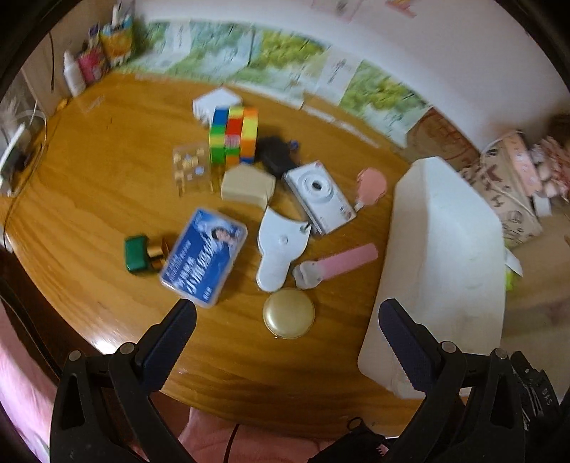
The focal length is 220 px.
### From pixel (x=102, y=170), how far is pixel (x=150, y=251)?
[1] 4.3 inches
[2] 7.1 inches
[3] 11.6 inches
[2]

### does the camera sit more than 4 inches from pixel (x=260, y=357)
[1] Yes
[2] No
[1]

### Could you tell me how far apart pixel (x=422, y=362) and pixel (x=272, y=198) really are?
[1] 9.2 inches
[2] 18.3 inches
[1]

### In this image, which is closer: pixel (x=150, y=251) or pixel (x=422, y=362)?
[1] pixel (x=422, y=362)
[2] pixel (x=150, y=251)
[1]

